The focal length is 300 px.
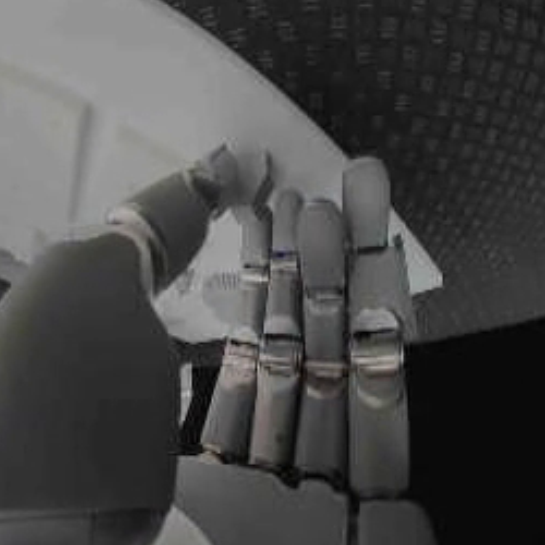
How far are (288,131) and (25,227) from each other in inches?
8.38

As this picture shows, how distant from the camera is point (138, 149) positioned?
0.381ft

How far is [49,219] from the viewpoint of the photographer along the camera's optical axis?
0.547 feet

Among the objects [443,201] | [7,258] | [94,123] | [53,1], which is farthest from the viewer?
[7,258]

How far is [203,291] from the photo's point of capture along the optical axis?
24.0 centimetres

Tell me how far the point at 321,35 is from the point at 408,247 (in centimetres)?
12.1

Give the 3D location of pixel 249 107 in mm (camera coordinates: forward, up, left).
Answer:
(111, 53, 7)

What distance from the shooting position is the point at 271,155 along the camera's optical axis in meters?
0.130

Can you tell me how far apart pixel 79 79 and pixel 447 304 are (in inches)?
10.74

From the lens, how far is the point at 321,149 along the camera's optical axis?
0.126 m

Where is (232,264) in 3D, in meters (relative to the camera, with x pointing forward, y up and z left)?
(0.211, 0.004, 0.029)

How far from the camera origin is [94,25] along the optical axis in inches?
3.05

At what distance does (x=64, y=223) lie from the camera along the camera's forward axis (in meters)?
0.171

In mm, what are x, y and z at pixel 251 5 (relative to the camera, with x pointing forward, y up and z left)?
(82, 70, 2)

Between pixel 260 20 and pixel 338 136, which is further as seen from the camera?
pixel 338 136

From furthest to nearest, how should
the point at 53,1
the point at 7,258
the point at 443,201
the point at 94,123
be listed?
1. the point at 7,258
2. the point at 443,201
3. the point at 94,123
4. the point at 53,1

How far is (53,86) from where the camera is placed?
9.1 cm

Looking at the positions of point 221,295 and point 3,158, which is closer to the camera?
point 3,158

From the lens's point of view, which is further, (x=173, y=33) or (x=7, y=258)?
(x=7, y=258)

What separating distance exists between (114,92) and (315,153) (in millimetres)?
89

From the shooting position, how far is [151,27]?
0.272 ft

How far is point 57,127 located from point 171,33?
0.217ft

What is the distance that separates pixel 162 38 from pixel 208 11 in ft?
0.060
